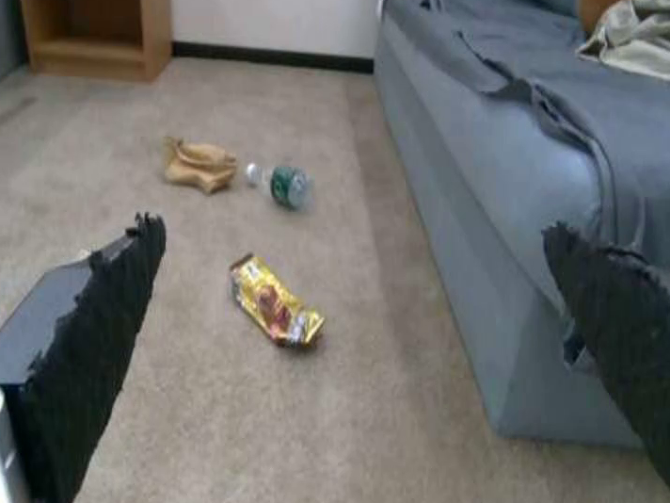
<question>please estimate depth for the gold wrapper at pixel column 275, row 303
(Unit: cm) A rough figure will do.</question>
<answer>75cm</answer>
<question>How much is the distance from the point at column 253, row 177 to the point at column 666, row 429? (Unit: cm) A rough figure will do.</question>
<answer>102cm</answer>
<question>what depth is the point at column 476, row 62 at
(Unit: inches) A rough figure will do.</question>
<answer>28in</answer>
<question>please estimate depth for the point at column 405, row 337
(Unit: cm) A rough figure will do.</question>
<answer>75cm</answer>
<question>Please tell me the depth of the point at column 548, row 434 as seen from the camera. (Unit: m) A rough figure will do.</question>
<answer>0.63m</answer>
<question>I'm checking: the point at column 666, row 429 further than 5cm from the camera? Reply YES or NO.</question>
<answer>YES</answer>
